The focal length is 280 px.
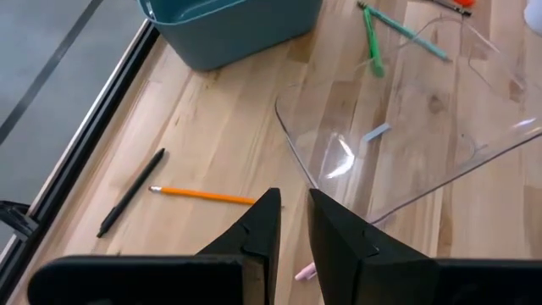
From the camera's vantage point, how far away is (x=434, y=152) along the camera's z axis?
37.3 centimetres

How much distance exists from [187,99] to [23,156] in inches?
63.77

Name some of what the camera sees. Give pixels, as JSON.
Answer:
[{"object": "clear bin", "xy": [406, 127]}]

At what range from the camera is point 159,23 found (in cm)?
34.3

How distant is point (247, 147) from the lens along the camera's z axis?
39.8cm

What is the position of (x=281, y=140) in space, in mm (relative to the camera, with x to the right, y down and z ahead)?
(12, -21, 398)

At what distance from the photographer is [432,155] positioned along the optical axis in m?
0.371

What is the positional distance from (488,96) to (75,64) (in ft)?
6.798

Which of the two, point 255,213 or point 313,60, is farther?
point 313,60

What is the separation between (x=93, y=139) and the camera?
0.415 meters

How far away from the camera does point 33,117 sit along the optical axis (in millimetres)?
1574

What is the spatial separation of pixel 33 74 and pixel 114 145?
185.3cm

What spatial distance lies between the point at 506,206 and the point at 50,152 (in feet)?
6.211

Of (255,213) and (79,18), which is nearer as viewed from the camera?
(255,213)

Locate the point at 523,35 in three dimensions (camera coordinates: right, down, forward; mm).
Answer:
(396, -189, 429)

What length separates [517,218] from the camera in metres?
0.335

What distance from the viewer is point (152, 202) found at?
0.379 meters

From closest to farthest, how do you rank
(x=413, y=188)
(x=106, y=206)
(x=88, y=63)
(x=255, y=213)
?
(x=255, y=213), (x=413, y=188), (x=106, y=206), (x=88, y=63)
